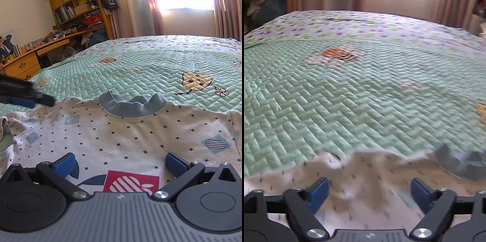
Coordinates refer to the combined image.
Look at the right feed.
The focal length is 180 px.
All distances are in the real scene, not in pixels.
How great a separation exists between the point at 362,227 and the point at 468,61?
648mm

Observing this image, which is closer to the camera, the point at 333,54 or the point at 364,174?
the point at 364,174

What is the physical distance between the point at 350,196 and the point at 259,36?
0.792 meters

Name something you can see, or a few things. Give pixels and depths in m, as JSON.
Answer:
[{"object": "collar", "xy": [467, 164], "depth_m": 0.212}]

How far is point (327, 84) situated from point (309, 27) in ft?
1.898

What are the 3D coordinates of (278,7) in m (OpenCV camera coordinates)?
(-0.891, -1.191, 1.448)

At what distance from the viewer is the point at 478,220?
56mm

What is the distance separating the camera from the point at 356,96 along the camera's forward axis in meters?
0.321

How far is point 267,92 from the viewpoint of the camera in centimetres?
31.5

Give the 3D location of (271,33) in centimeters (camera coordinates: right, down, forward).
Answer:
(-42.5, -41.2, 67.7)

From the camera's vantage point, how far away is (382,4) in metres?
1.769

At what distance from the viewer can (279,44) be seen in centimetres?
53.7

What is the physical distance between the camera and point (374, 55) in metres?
0.481

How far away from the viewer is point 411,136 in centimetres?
26.0

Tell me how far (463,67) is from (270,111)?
55.9 cm

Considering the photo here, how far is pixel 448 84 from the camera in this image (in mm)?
399

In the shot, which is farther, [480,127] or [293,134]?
[480,127]

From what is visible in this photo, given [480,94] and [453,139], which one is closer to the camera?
[453,139]
